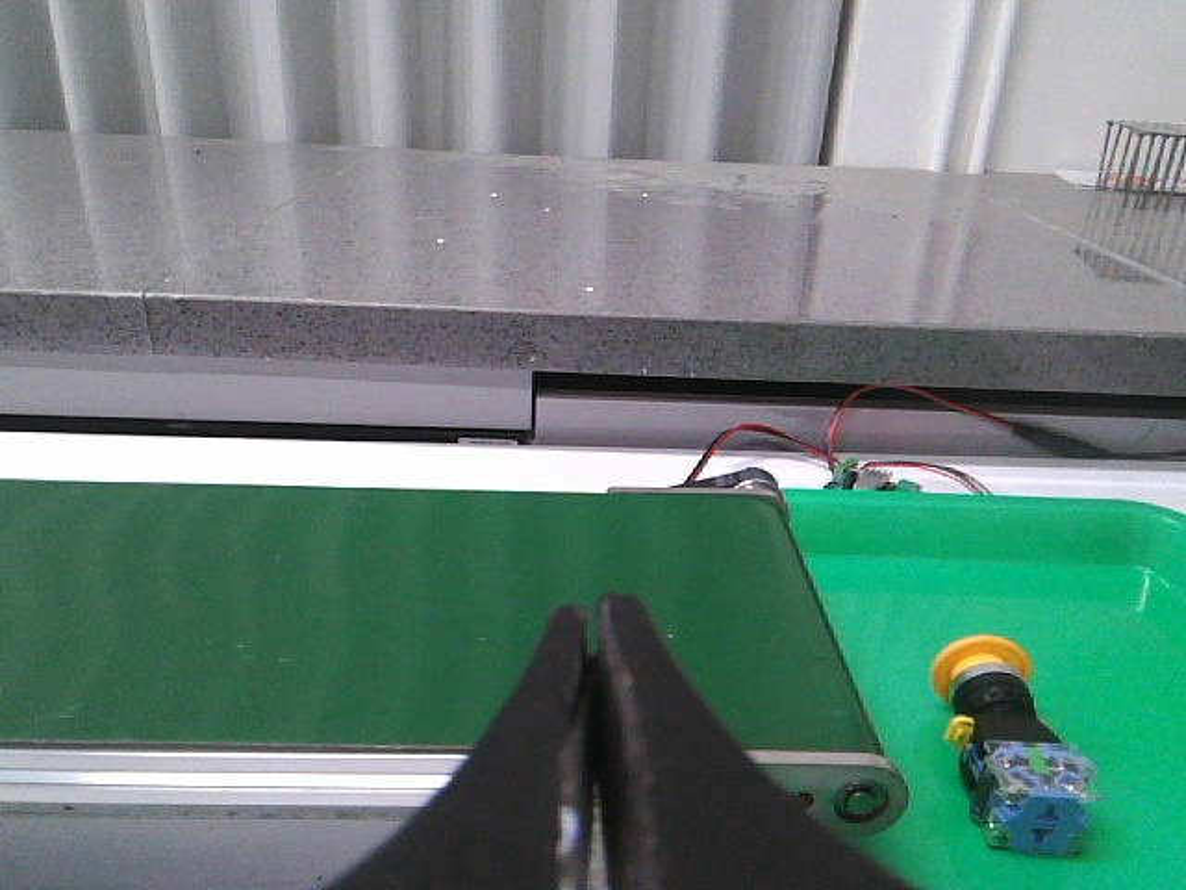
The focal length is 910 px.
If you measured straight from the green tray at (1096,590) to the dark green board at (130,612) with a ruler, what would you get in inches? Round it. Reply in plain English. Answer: roughly 17 inches
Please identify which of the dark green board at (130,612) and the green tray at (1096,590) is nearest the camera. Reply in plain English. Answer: The dark green board.
